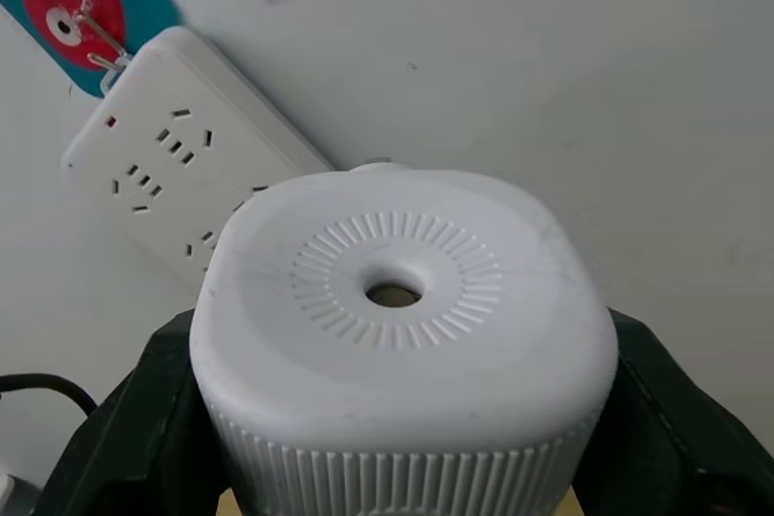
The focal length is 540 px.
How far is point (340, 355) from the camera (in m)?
0.06
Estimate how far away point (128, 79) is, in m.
0.19
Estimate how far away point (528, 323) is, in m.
0.07
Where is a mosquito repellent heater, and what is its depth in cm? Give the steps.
Position in the image: (403, 344)
Edges: (194, 372), (611, 378)
Apparent size = √((611 - 194)² + (378 - 372)²) = 417 px
Physical size ≈ 4.9 cm
Depth = focal length × physical size / apparent size = 540 × 4.9 / 417 = 6.3 cm
